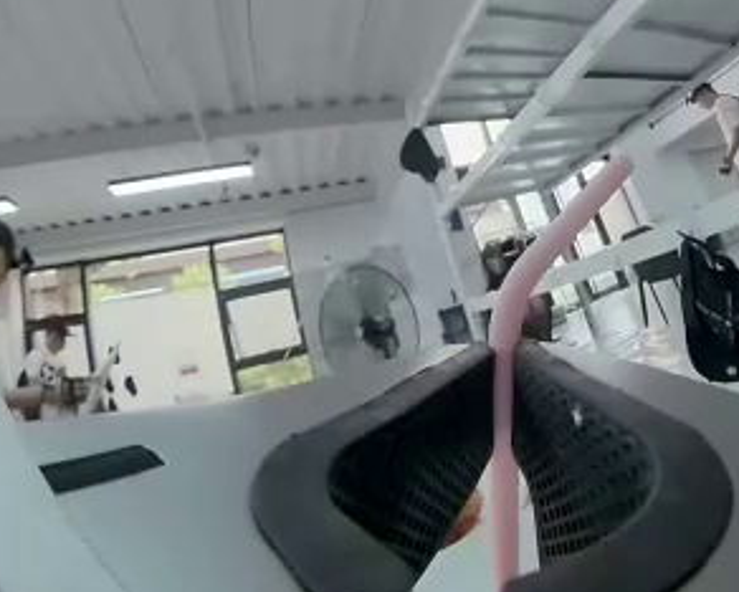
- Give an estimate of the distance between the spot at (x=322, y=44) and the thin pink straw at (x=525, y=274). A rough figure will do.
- The spot at (x=322, y=44) and the thin pink straw at (x=525, y=274) sit about 2.7 m from each other.
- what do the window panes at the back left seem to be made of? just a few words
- clear glass
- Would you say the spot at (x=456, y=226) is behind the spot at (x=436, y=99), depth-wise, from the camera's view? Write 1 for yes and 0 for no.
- 1
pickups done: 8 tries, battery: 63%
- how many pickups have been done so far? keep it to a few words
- 8 tries
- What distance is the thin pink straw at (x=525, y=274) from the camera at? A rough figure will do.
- The estimated depth of the thin pink straw at (x=525, y=274) from the camera is 0.1 m.
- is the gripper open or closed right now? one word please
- closed
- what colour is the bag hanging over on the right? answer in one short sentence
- the bag on the right is black.
